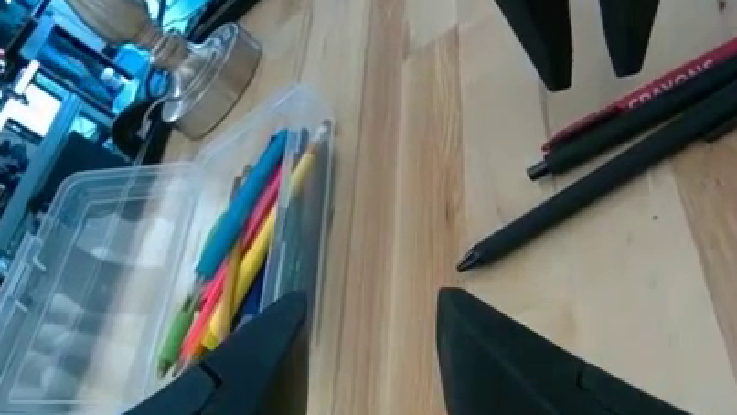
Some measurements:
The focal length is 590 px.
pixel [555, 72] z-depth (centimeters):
24.2
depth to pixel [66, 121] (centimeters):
351.2
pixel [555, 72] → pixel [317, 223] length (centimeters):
16.6
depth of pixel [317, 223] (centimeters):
35.3
